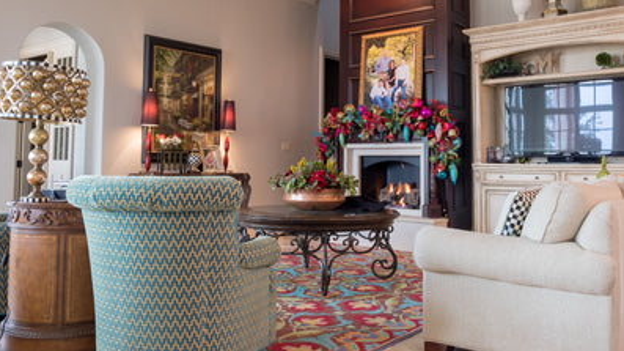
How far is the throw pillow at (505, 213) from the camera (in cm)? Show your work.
Edge pixels: (512, 191), (496, 235)
True size ≈ 21.5 cm
Size in pixels = √((512 − 496)² + (235 − 191)²) = 47 px
Focal length ≈ 590 px
Distance from the camera = focal length × true size / size in pixels = 590 × 21.5 / 47 = 269.9 cm
